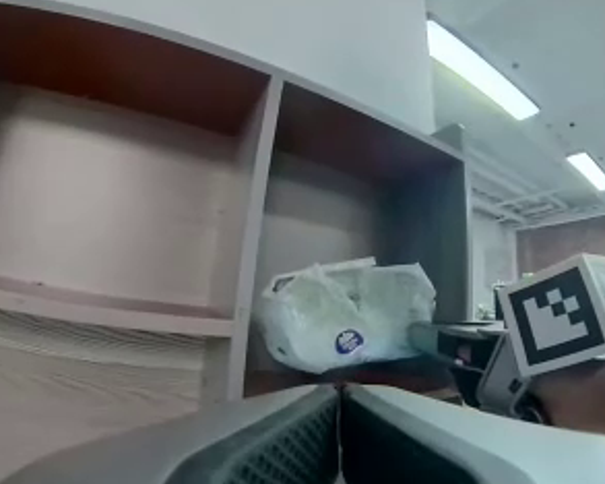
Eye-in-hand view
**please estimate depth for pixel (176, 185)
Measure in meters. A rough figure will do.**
Roughly 0.34 meters.

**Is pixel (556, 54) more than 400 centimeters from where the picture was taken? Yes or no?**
no

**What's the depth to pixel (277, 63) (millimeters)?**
Depth: 432 millimeters.

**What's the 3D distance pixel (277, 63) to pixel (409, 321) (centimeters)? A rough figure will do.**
Around 40 centimeters.

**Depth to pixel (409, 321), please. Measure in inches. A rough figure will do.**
It's about 12 inches away.

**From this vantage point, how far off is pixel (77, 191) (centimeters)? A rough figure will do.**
Roughly 30 centimeters.

